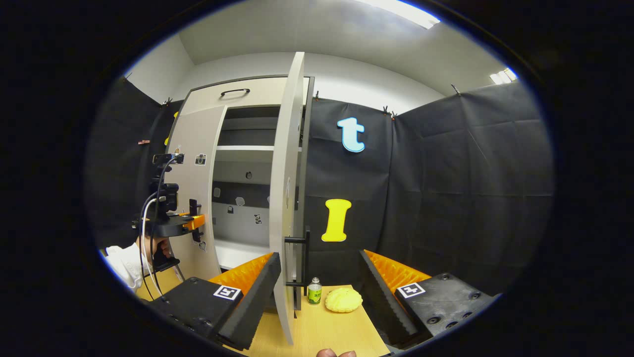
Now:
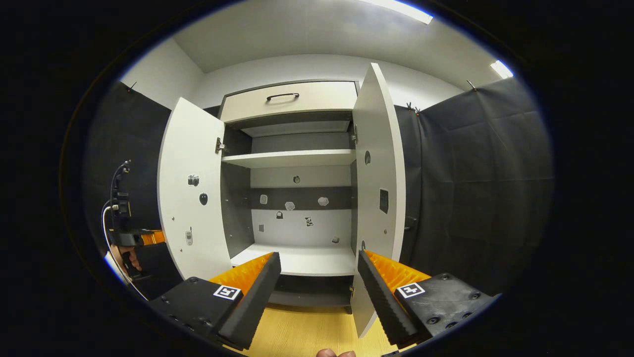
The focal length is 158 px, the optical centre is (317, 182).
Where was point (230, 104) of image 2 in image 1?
[191, 99]
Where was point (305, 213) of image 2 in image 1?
[254, 210]
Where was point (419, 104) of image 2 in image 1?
[397, 108]
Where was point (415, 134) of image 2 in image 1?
[387, 139]
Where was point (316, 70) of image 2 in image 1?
hidden
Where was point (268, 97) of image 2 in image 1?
[222, 92]
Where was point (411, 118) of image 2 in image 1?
[386, 122]
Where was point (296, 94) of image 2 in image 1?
[247, 90]
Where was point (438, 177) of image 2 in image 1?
[405, 185]
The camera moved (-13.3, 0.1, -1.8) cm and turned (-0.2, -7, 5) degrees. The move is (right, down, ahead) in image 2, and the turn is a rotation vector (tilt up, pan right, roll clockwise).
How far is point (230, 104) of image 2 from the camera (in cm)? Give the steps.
Match in image 1: (191, 99)
Lens distortion: too large to triangulate
Depth ≈ 44.5 cm
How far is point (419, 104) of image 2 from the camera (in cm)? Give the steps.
Match in image 1: (397, 108)
Lens distortion: too large to triangulate
Depth ≈ 96.2 cm
